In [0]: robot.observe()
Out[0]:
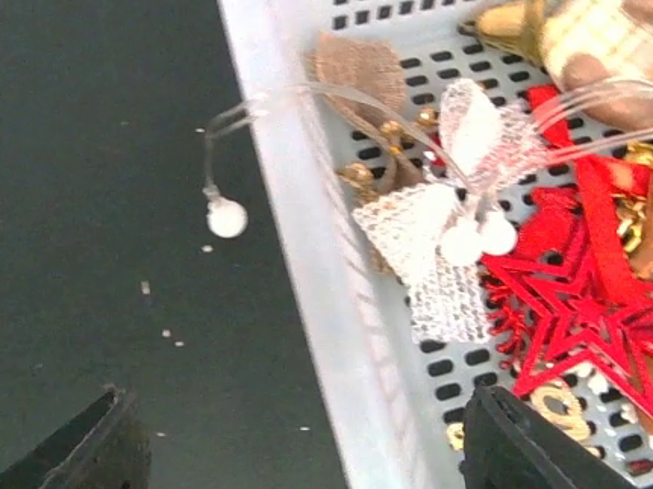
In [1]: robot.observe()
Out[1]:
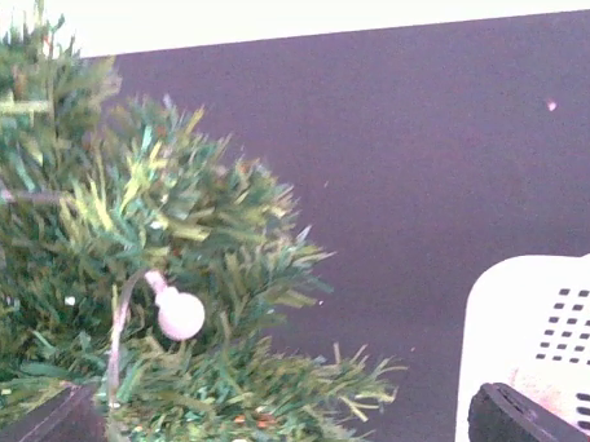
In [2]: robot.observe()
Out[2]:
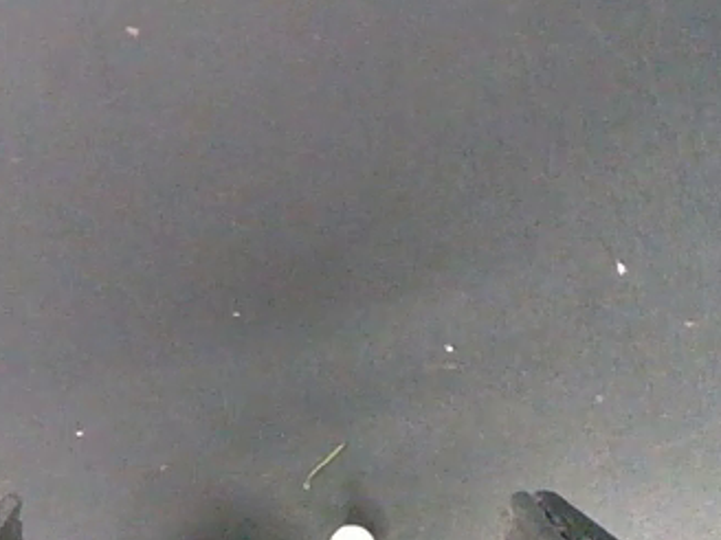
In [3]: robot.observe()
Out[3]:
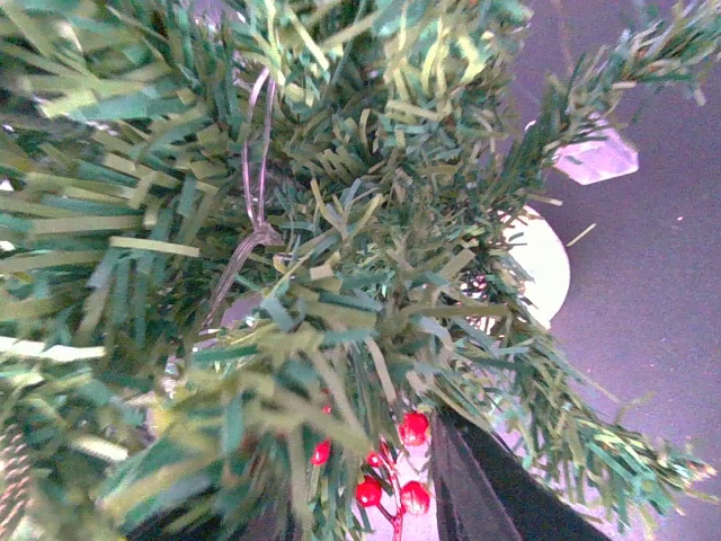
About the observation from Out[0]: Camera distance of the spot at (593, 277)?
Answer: About 25.3cm
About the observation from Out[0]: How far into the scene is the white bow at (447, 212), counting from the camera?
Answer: About 23.2cm
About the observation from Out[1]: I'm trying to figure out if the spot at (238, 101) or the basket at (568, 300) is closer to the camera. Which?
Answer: The basket at (568, 300)
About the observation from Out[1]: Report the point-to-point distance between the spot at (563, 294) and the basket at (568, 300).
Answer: About 0.5cm
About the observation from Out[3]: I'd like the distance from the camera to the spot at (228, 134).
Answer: About 8.8cm
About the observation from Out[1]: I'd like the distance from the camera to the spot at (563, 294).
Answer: About 31.4cm
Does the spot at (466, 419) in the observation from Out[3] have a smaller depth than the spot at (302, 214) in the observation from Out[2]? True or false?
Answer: True
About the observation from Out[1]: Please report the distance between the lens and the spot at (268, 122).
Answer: About 56.1cm
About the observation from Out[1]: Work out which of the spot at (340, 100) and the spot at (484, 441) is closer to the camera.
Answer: The spot at (484, 441)
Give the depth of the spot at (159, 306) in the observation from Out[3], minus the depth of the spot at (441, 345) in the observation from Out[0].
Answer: -16.3cm
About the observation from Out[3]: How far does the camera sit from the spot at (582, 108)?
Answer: About 14.8cm
